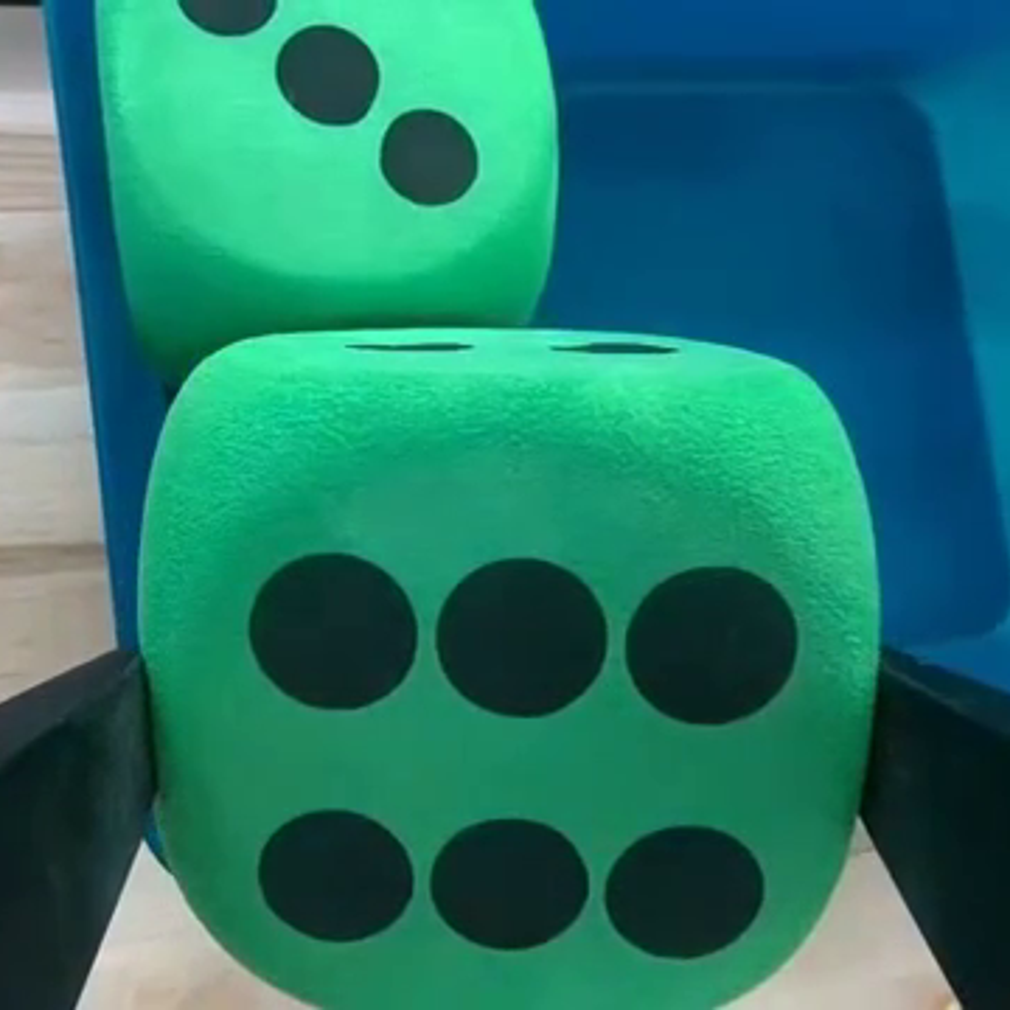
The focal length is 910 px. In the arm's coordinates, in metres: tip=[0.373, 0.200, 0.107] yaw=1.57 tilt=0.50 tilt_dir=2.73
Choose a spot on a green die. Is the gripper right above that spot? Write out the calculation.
Green die: pixel (509, 593)
Where the gripper would land: (504, 671)
Offset right in the image ≈ -0.006 m
Offset up in the image ≈ 0.009 m
Image right, in the arm's axes = (cos(yaw), sin(yaw)) = (cos(1.57), sin(1.57)) = (0.001, 1.000)
Image up, in the arm's axes = (-sin(yaw), cos(yaw)) = (-1.000, 0.001)
Move = offset right * image right + offset up * image up = -0.006 * (0.001, 1.000) + 0.009 * (-1.000, 0.001) = (-0.009, -0.006) m
New position = tip + move = (0.373, 0.200) + (-0.009, -0.006) = (0.364, 0.194) m
Length of the move = sqrt((-0.009)^2 + (-0.006)^2) = 0.011 m
Lined up (within 0.02 m)? 0.011 < 0.02, so yes
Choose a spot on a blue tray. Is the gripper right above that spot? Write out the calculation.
Blue tray: pixel (890, 183)
Where the gripper would land: (504, 671)
Offset right in the image ≈ 0.153 m
Offset up in the image ≈ 0.129 m
Image right, in the arm's axes = (cos(yaw), sin(yaw)) = (cos(1.57), sin(1.57)) = (0.001, 1.000)
Image up, in the arm's axes = (-sin(yaw), cos(yaw)) = (-1.000, 0.001)
Move = offset right * image right + offset up * image up = 0.153 * (0.001, 1.000) + 0.129 * (-1.000, 0.001) = (-0.129, 0.153) m
New position = tip + move = (0.373, 0.200) + (-0.129, 0.153) = (0.244, 0.353) m
Length of the move = sqrt((-0.129)^2 + 0.153^2) = 0.200 m
Lined up (within 0.02 m)? 0.200 >= 0.02, so no
